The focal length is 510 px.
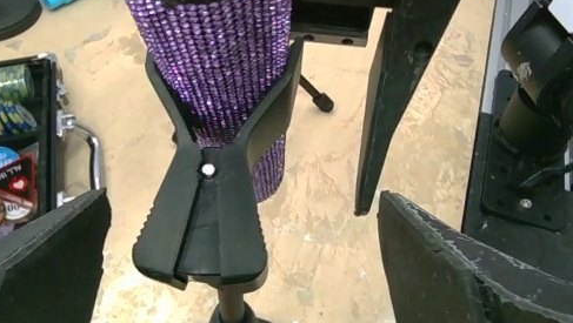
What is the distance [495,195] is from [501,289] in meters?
0.414

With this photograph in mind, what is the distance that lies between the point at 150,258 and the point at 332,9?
16.0 centimetres

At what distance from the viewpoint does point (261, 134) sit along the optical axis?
15.8cm

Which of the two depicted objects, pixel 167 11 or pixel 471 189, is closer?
pixel 167 11

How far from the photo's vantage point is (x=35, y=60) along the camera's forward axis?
504 mm

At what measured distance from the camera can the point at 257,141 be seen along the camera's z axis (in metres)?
0.158

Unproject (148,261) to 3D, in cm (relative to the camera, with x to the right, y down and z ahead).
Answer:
(-3.6, 2.6, 13.3)

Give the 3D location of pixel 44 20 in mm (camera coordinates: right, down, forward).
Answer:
(-300, -174, 602)

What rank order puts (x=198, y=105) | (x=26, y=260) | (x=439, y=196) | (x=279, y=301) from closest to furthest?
(x=26, y=260) < (x=198, y=105) < (x=279, y=301) < (x=439, y=196)

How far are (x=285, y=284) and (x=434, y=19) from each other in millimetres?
279

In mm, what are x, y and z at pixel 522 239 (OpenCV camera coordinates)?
(203, 66, 445)

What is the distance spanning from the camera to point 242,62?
13.1 cm

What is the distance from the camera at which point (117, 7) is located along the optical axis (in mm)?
623

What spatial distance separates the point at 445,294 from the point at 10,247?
0.085 meters

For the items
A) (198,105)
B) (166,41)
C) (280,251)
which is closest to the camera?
(166,41)

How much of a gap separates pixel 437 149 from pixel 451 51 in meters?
0.164

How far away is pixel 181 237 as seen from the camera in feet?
0.439

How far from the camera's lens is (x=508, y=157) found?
0.491m

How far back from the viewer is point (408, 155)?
50.3 cm

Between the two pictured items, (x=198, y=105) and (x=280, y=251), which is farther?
(x=280, y=251)

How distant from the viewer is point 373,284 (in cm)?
41.9

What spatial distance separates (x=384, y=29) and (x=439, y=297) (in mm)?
127

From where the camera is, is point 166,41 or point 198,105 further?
point 198,105
